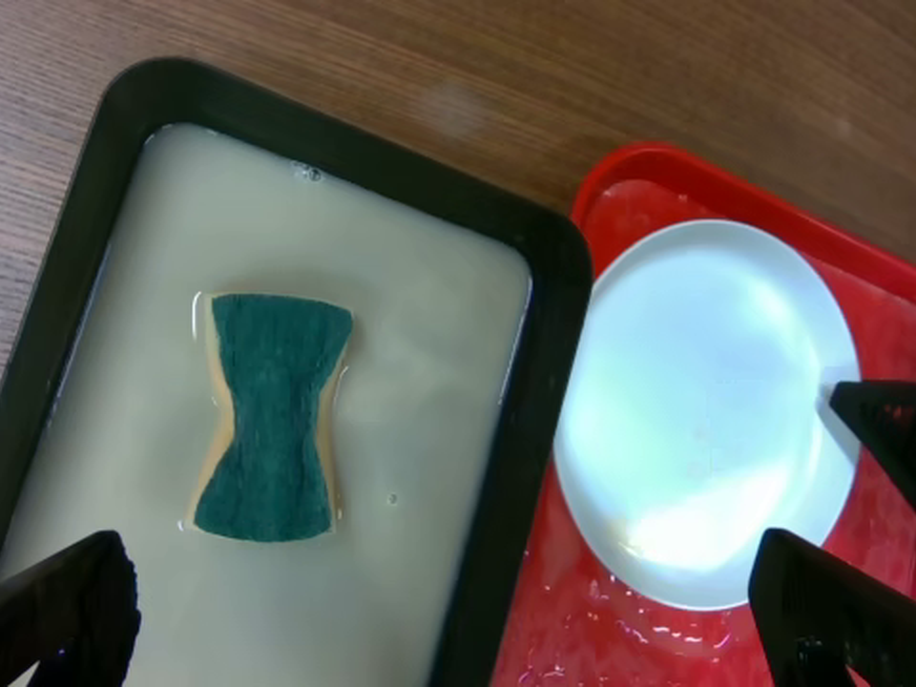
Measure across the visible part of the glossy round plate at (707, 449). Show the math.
True size: about 19.1 cm
Edge pixels: (666, 604), (762, 231)
Apparent size = sqrt((762 - 666)^2 + (604 - 231)^2) = 385 px
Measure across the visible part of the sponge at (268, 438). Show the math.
True size: about 8.6 cm
Edge pixels: (260, 541), (280, 296)
Apparent size = sqrt((280 - 260)^2 + (541 - 296)^2) = 246 px
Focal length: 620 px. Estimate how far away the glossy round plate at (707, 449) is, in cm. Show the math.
Distance = focal length * true size / apparent size = 620 * 19.1 / 385 = 30.8 cm
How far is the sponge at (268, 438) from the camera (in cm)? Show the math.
Distance = focal length * true size / apparent size = 620 * 8.6 / 246 = 21.7 cm
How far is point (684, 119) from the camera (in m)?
0.322
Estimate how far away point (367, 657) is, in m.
0.256
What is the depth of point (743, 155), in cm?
33.4
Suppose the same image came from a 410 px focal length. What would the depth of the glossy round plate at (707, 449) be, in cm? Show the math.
Distance = focal length * true size / apparent size = 410 * 19.1 / 385 = 20.3 cm
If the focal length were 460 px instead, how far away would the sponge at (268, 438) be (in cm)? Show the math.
Distance = focal length * true size / apparent size = 460 * 8.6 / 246 = 16.1 cm
